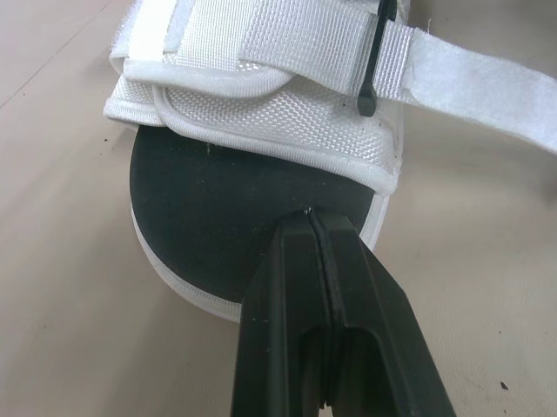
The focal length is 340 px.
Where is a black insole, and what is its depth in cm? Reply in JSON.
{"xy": [210, 203], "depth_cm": 9.7}
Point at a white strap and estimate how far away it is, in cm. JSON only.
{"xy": [318, 39], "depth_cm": 8.7}
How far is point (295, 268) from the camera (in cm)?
6.4
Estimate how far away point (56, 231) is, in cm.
13.9
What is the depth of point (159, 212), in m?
0.101
